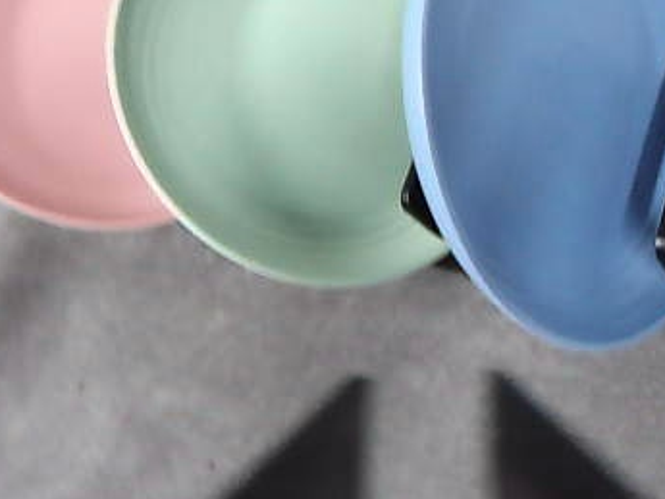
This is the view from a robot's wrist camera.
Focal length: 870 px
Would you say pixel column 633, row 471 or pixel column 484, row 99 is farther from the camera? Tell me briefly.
The farther one is pixel column 633, row 471.
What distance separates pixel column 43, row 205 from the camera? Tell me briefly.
Looks like 46.8 centimeters.
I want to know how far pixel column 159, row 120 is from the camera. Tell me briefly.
Approximately 39.1 centimeters.
